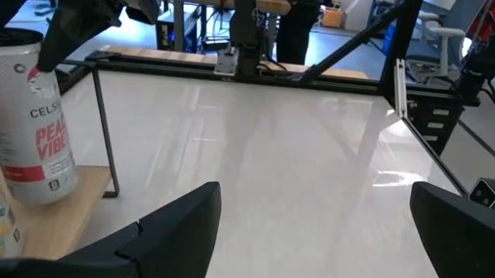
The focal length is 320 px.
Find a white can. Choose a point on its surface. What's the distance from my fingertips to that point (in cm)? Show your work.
Where the fingertips would meet: pixel (316, 196), depth ≈ 11.0 cm
White can: pixel (16, 92), depth ≈ 25.4 cm
Forward = object depth - fingertip depth = 25.4 - 11.0 = 14.4 cm
Right of the fingertips ≈ -23.0 cm
Down from the fingertips ≈ -5.8 cm
Straight-line distance = √(forward² + right² + down²) = √(14.4² + (-23.0)² + (-5.8)²) = 27.7 cm
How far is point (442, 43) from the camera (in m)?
3.230
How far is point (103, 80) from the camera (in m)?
0.698
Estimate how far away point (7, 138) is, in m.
0.265
